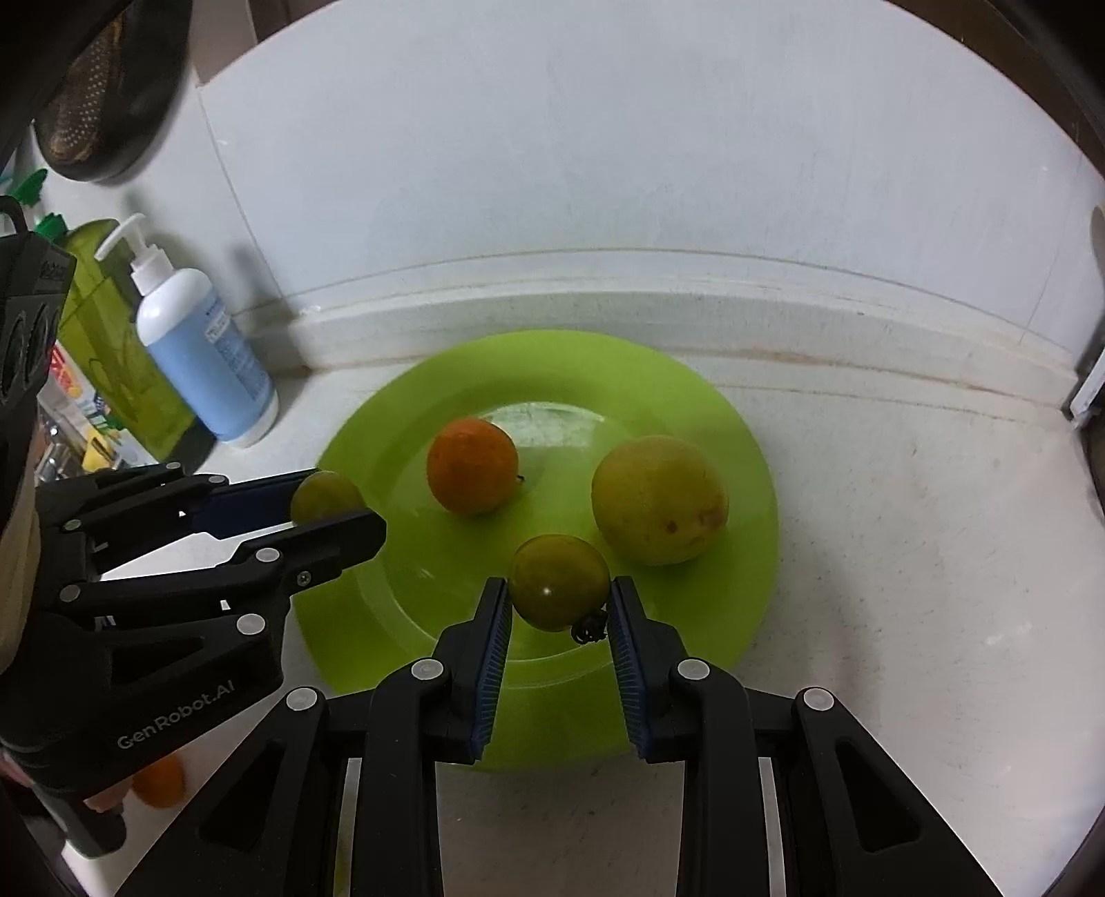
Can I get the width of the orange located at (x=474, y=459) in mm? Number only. 39
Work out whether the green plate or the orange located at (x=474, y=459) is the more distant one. green plate
